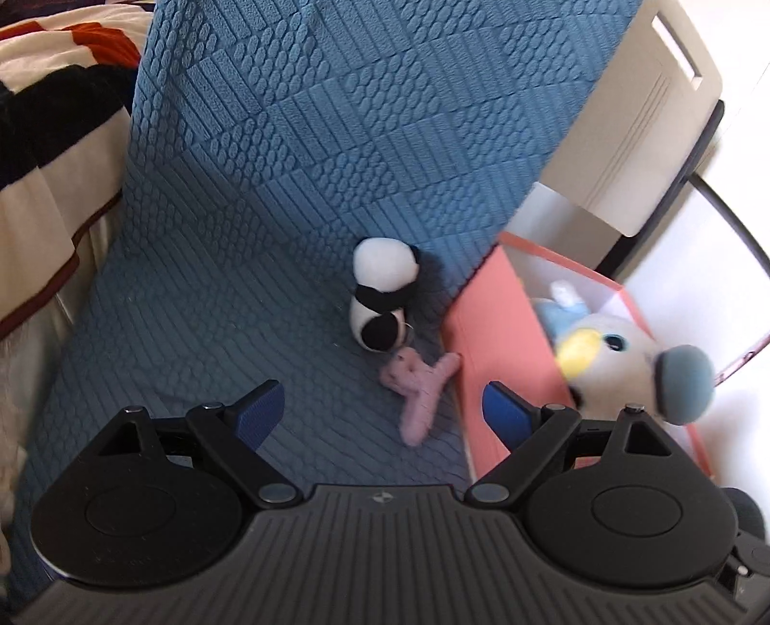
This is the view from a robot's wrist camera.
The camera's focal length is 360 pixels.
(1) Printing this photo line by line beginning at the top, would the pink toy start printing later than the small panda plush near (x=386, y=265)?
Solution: yes
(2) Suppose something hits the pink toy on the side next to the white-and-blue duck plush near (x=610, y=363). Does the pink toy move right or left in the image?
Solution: left
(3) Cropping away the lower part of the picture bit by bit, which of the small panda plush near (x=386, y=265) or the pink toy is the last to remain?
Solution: the small panda plush
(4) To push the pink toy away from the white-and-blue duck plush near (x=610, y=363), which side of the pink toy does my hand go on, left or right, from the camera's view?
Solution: right
